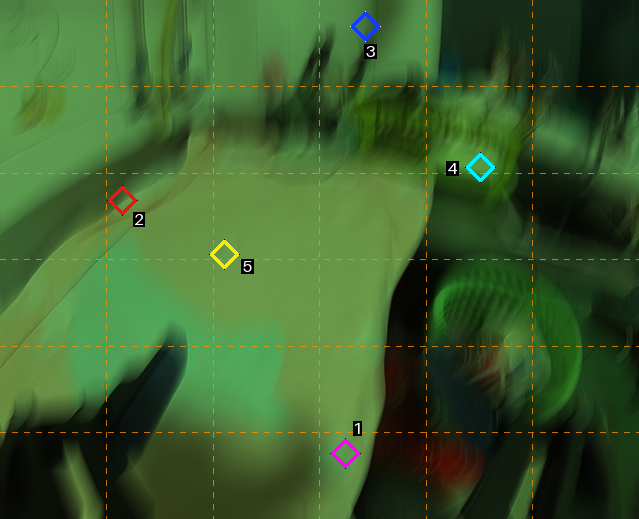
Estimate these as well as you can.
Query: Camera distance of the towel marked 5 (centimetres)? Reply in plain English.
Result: Close to 40.2 centimetres.
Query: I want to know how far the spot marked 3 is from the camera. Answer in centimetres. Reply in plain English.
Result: It's about 67.3 centimetres away.
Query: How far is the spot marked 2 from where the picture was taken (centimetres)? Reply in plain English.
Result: About 45.6 centimetres from the camera.
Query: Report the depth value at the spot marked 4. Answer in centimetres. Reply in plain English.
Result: Around 56.3 centimetres.
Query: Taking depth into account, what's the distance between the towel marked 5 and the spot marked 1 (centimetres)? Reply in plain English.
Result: About 30.1 centimetres.
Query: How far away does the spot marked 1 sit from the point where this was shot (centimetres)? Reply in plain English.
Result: 21.0 centimetres from the camera.
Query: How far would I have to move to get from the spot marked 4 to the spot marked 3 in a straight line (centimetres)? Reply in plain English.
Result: Just about 54.5 centimetres.
